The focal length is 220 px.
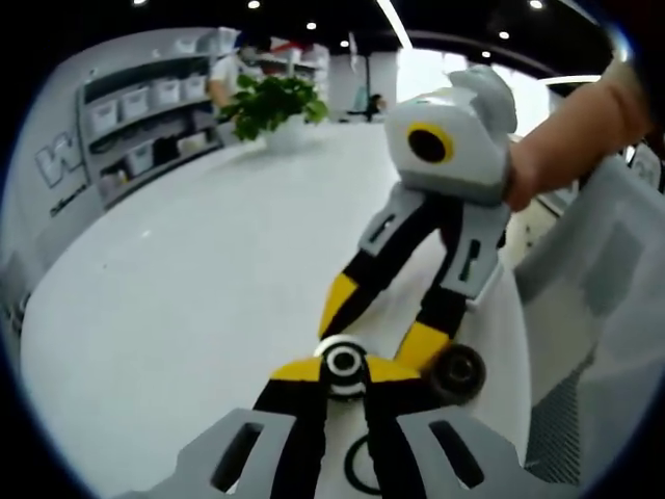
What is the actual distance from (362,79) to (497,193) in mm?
4995

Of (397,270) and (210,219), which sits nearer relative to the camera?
(397,270)

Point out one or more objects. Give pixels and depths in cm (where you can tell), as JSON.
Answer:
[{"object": "small metal wheel", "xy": [343, 362], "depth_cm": 12.5}, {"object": "loose black rubber ring", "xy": [355, 469]}]

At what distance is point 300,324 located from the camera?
16.6 centimetres

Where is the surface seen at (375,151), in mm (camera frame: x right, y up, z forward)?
(110, 318, 616)

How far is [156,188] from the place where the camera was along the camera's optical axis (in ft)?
1.948

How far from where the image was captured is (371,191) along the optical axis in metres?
0.360

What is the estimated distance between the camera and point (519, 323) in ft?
0.472

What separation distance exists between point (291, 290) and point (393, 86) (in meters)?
5.196

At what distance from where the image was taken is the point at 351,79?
359.3 centimetres

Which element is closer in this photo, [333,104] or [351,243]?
[351,243]

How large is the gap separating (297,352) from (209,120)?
2875 mm

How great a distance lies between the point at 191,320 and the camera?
0.543ft

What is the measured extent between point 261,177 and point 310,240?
31.0 cm

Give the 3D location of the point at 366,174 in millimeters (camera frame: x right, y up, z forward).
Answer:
(55, 169, 437)

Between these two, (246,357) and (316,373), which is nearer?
(316,373)

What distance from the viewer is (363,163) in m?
0.503

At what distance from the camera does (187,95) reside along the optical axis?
4.147ft
